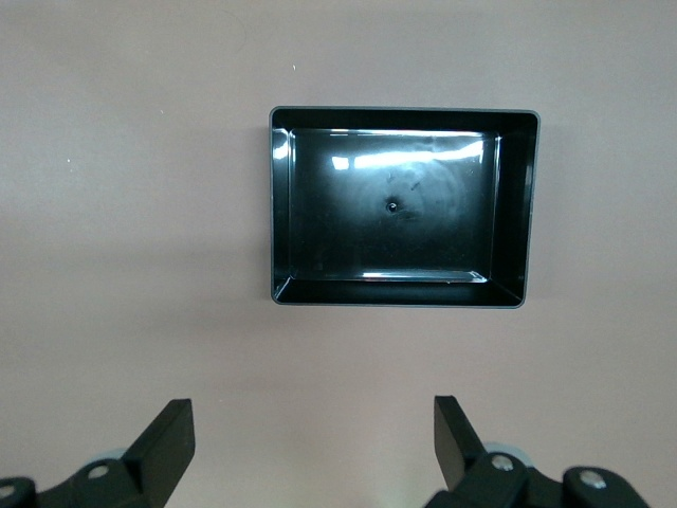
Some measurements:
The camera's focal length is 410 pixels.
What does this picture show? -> An empty black rectangular tray sits on a plain beige-grey surface, with two dark gripper fingers reaching in from the bottom of the view.
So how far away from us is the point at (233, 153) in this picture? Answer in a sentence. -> The point at (233, 153) is at a depth of 58.9 cm.
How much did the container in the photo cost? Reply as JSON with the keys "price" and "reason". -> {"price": null, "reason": "The photo can't show what the container cost."}
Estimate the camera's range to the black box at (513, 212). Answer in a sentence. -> The black box at (513, 212) sits 54.9 cm from the camera.
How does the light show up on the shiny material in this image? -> As bright white reflections
